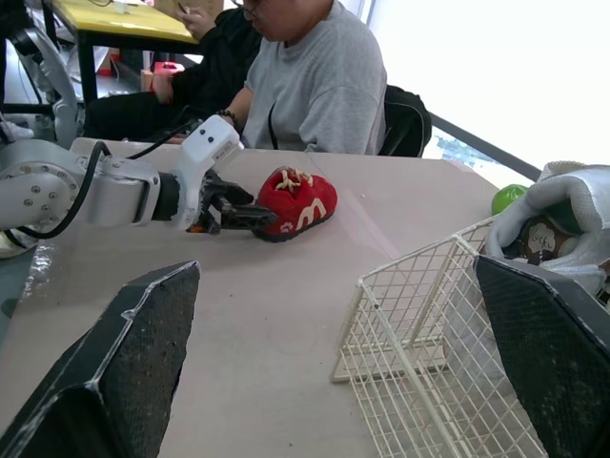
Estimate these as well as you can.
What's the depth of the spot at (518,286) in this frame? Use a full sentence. The spot at (518,286) appears at a camera distance of 8.1 centimeters.
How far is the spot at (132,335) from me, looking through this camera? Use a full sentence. In this image, the depth of the spot at (132,335) is roughly 6.5 centimeters.
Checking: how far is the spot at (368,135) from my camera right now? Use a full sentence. The spot at (368,135) is at a depth of 78.6 centimeters.
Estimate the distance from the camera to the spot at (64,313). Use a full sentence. Relative to the camera, the spot at (64,313) sits at a depth of 30.4 centimeters.
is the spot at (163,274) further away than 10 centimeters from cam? no
